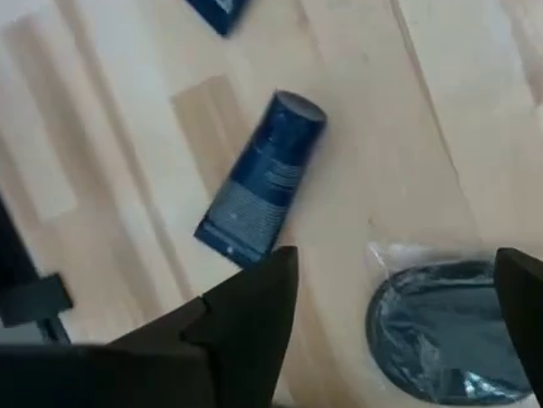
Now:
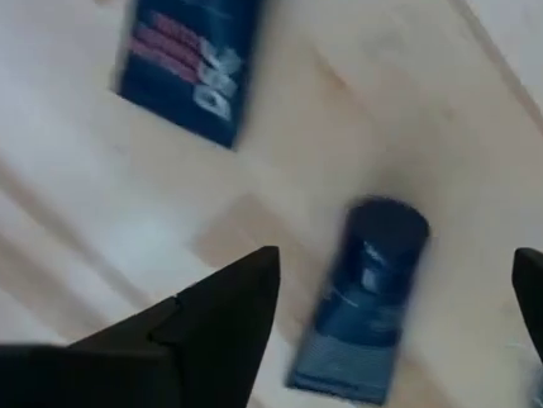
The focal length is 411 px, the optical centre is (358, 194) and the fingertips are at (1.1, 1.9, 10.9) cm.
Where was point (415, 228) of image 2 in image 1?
[317, 114]
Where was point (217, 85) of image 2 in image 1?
out of view
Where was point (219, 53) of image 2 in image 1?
out of view
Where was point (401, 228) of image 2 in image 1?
[308, 110]
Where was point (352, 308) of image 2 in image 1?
[259, 156]
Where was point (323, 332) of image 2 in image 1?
[234, 181]
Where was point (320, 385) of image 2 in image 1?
[220, 231]
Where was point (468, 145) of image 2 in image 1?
[372, 81]
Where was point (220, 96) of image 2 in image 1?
out of view
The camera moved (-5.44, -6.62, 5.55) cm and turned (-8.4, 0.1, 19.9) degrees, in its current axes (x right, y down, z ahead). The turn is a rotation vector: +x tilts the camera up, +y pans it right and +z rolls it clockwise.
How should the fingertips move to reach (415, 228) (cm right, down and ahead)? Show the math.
Match in image 1: (317, 114)
Lens distortion: small
Without the rotation = (317, 114) rotated by (8.4, -0.1, -19.9) degrees = (278, 70)
Parallax in y = 70 - 228 = -158 px
Pixels from centre = 70 - 194 = -124 px
Depth = (focal length * move down - pixels from centre * move ahead) / parallax = (411 * (-6.62) - (-124) * 5.55) / (-158) = (-2720.82 - (-688.2)) / (-158) = -2032.62 / (-158) = 12.9 cm
Right of the camera = (x - centre x) * depth / focal length = (415 - 358) * 12.9 / 411 = 1.8 cm
Down from the camera = (y - centre y) * depth / focal length = (228 - 194) * 12.9 / 411 = 1.1 cm
Offset = (right, down, depth) - fingertips = (1.8, 1.1, 12.9) - (1.1, 1.9, 10.9) = (0.7, -0.8, 2.0) cm
Is that point where the fingertips would close? no
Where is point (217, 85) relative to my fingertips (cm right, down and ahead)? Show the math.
Match in image 1: out of view, so can't triangulate
Depth by eye ≈ 12.7 cm
Right of the camera = (x - centre x) * depth / focal length = (217 - 358) * 12.7 / 411 = -4.4 cm
Down from the camera = (y - centre y) * depth / focal length = (85 - 194) * 12.7 / 411 = -3.4 cm
Offset = (right, down, depth) - fingertips = (-4.4, -3.4, 12.7) - (1.1, 1.9, 10.9) = (-5.5, -5.3, 1.8) cm
Is that point where the fingertips would close? no
